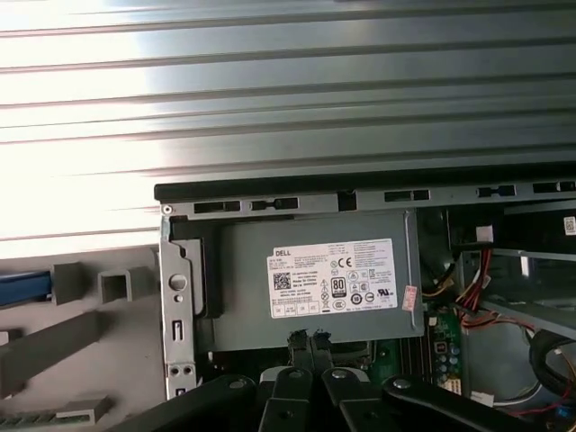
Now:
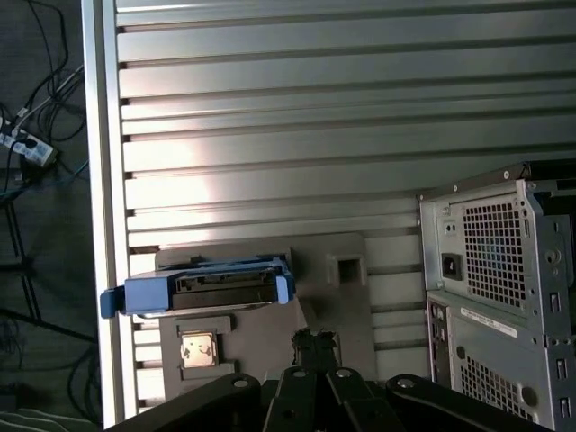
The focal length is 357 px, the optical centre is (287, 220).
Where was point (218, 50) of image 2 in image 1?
[12, 61]
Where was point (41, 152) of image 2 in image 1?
out of view
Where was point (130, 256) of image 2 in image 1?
out of view
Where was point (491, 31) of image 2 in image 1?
[294, 42]
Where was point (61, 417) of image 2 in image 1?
out of view
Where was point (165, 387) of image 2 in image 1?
out of view
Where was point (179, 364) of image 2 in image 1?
out of view
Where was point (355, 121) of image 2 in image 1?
[150, 134]
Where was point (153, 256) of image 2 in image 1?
out of view
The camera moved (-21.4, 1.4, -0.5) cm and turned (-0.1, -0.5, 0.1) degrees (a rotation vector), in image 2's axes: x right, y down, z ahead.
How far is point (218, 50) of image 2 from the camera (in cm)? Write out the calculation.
Match in image 1: (12, 61)
Lens distortion: small
Without the rotation = (12, 61) rotated by (0.1, 0.5, -0.1) degrees = (16, 62)
Shift in x = 16 - 218 = -202 px
Pixels from centre = 16 - 287 = -271 px
Depth = (focal length * move right - pixels from centre * move ahead) / shift = (357 * (-21.4) - (-271) * (-0.5)) / (-202) = (-7639.8 - 135.5) / (-202) = -7775.3 / (-202) = 38.5 cm
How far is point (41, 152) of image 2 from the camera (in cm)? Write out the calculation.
Match in image 1: out of view, so can't triangulate
Estimated depth ≈ 116.3 cm
